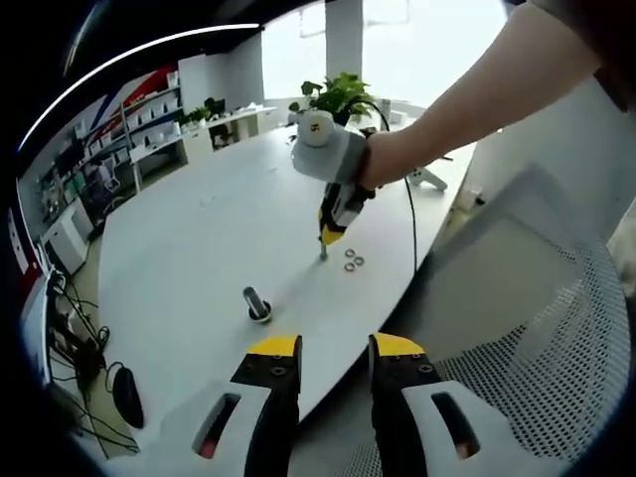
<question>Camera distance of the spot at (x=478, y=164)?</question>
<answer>approx. 1820 millimeters</answer>
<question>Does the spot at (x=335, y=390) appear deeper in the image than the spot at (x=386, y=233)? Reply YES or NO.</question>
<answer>NO</answer>
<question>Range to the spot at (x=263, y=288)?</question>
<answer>approx. 335 millimeters</answer>
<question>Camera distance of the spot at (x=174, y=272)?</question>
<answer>approx. 355 millimeters</answer>
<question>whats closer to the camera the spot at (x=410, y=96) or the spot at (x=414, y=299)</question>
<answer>the spot at (x=414, y=299)</answer>
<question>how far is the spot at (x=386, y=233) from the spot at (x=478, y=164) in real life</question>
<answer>approx. 2217 millimeters</answer>
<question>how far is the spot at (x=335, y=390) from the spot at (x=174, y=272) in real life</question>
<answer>approx. 388 millimeters</answer>
